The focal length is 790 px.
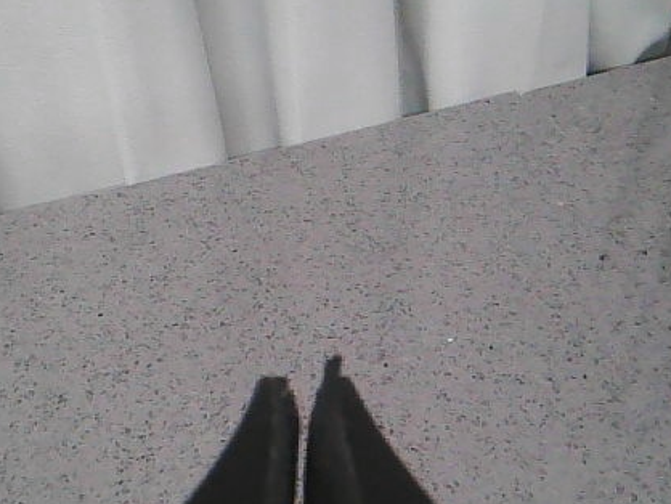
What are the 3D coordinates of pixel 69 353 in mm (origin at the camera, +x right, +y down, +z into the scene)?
(-138, 53, 411)

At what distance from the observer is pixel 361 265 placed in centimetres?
45.5

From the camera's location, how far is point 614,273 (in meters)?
0.445

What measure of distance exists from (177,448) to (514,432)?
0.508 feet

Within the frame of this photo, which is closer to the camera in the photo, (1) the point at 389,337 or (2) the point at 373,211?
(1) the point at 389,337

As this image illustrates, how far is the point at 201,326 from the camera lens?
42.4 centimetres

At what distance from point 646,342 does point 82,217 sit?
33.2cm

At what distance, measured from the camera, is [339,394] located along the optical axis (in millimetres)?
106

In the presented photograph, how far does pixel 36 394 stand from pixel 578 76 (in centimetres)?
44.1

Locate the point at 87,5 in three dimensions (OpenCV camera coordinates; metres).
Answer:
(-0.137, -0.136, 0.428)

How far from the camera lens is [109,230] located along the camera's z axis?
1.583 ft

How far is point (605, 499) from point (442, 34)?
32.1cm

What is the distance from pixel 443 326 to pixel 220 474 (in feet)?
1.125

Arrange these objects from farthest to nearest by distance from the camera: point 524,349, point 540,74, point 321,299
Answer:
point 540,74 > point 321,299 > point 524,349

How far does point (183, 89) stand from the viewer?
18.94 inches

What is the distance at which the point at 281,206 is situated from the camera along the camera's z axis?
0.496 m

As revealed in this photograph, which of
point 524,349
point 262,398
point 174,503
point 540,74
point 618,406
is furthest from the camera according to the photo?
point 540,74

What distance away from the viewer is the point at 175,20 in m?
0.451

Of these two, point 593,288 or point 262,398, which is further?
point 593,288

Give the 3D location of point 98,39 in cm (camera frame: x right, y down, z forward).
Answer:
(-13.3, -12.0, 43.6)

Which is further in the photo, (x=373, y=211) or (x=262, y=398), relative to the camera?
(x=373, y=211)

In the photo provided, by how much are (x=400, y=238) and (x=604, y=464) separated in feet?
0.556

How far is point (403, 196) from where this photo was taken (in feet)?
1.638
